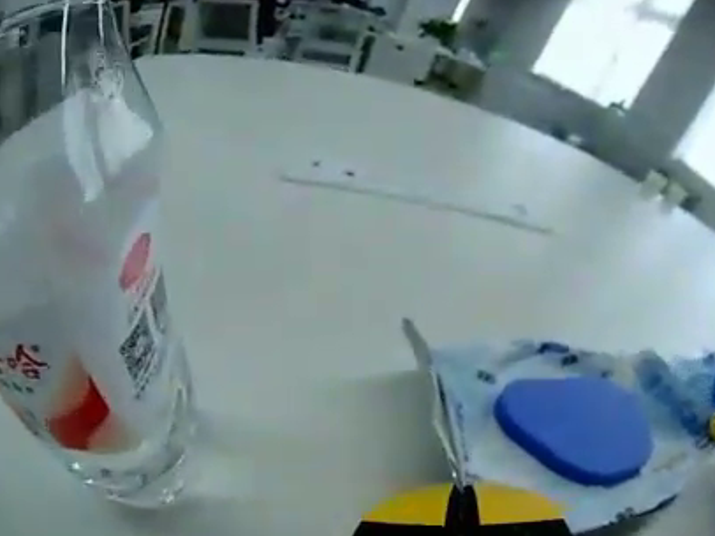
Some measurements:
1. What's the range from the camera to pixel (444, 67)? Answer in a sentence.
The distance from the camera to pixel (444, 67) is 3.094 metres.
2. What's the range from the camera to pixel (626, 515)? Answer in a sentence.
The distance from the camera to pixel (626, 515) is 0.112 metres.
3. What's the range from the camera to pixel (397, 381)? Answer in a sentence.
The distance from the camera to pixel (397, 381) is 0.182 metres.
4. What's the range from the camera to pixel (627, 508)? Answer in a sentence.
The distance from the camera to pixel (627, 508) is 0.114 metres.
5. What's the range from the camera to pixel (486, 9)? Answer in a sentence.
The distance from the camera to pixel (486, 9) is 4.151 metres.
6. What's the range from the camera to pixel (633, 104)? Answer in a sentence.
The distance from the camera to pixel (633, 104) is 2.230 metres.
